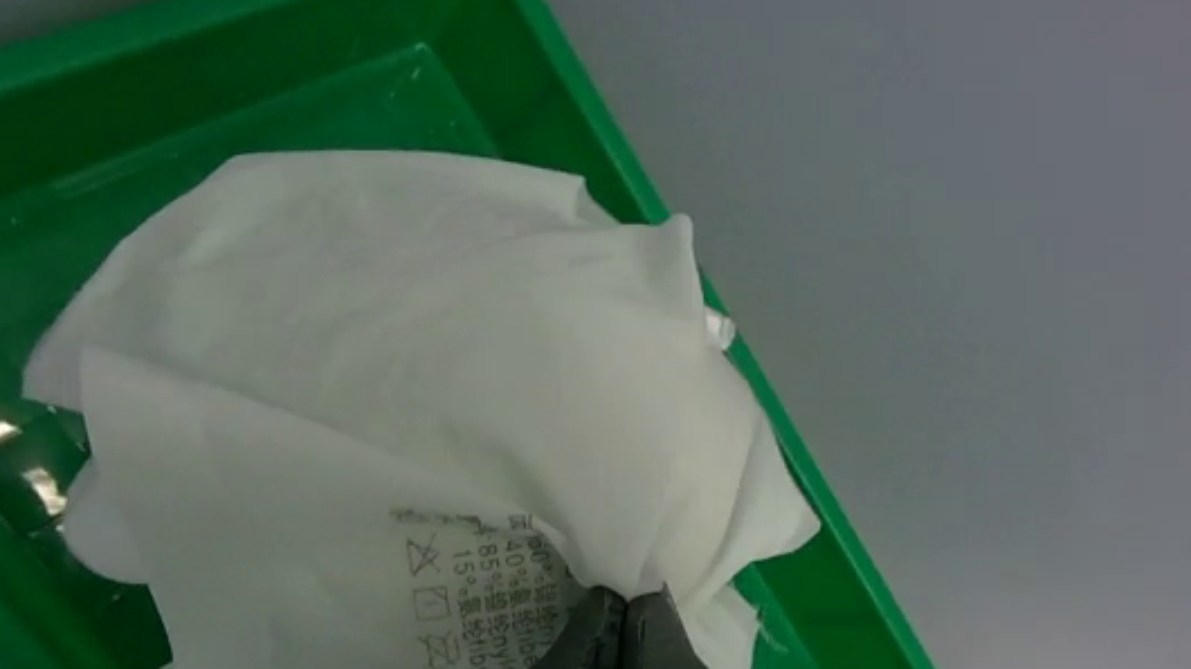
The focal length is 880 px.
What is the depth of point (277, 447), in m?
0.14
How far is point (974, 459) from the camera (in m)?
0.34
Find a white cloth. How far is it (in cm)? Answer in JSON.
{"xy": [410, 409], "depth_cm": 13.8}
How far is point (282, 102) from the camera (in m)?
0.31
